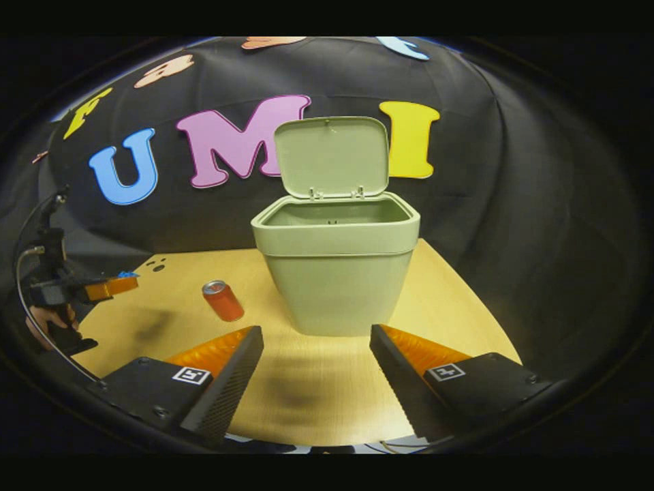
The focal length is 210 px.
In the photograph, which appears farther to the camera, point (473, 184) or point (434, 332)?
point (473, 184)

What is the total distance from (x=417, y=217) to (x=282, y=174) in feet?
0.855

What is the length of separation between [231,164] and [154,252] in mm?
640

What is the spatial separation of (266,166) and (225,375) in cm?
56.3

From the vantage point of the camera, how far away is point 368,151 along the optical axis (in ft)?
1.097

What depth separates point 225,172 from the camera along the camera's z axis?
50.9 cm

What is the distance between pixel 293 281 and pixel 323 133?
0.955ft

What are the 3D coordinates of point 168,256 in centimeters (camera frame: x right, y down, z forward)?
(-70.9, 3.6, 71.6)

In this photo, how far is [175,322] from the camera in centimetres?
40.2

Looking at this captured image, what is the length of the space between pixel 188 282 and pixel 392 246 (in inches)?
25.29

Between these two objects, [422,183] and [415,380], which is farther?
[422,183]

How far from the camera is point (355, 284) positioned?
263 millimetres

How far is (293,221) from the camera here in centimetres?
40.8

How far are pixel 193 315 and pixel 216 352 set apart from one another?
0.469m

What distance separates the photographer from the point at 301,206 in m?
0.393

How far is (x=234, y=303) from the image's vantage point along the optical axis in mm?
404

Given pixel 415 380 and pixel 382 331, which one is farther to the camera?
pixel 382 331

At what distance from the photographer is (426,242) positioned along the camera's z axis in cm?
70.9

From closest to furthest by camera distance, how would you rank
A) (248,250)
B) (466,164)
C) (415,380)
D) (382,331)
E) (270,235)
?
(415,380)
(382,331)
(270,235)
(466,164)
(248,250)

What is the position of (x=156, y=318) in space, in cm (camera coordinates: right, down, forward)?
(-50.0, 23.2, 39.9)

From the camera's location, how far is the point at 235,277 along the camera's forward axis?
22.94 inches

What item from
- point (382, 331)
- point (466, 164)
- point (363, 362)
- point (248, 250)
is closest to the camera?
point (382, 331)

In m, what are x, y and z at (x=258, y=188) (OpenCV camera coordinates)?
(-0.197, -0.193, 0.562)
